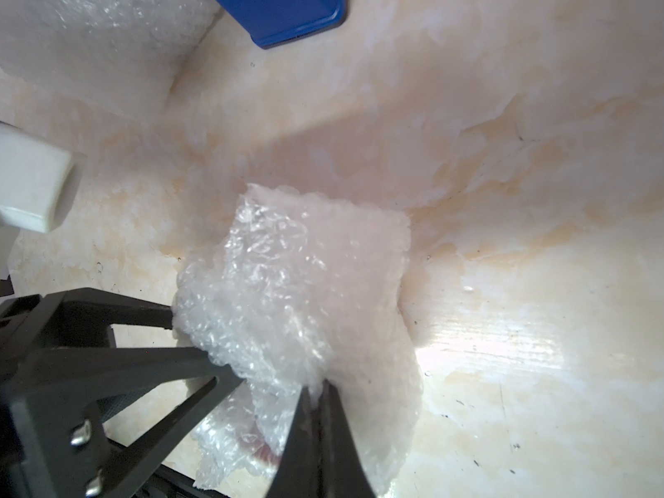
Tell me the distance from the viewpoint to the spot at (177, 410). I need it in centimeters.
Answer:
roughly 12.8 centimeters
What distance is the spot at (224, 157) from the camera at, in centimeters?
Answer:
roughly 21.0 centimeters
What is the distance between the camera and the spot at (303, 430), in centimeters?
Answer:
roughly 7.3 centimeters
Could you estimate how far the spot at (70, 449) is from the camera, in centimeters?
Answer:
roughly 9.7 centimeters
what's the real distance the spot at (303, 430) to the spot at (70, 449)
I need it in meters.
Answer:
roughly 0.092 meters
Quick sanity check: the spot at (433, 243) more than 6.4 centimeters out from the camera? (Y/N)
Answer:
Y
